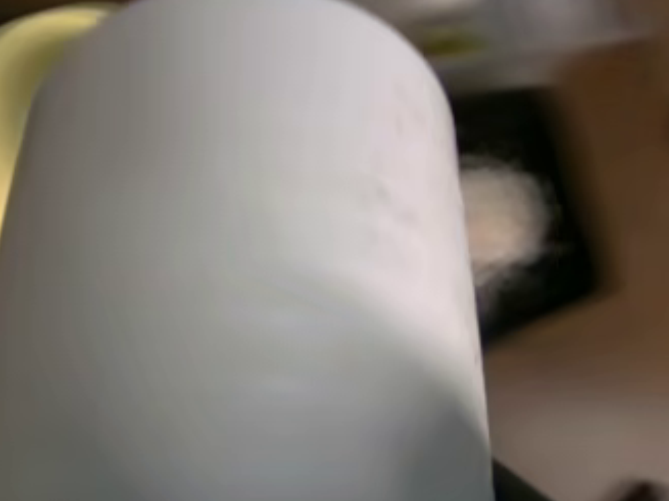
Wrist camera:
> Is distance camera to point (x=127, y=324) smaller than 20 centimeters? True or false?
true
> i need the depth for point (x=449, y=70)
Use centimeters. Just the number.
55.1
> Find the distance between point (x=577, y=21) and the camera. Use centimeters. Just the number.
62.4
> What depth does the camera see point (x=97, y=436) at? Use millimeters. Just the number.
63
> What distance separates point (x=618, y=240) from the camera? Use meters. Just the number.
0.727
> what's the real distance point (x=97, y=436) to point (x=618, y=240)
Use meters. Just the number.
0.733
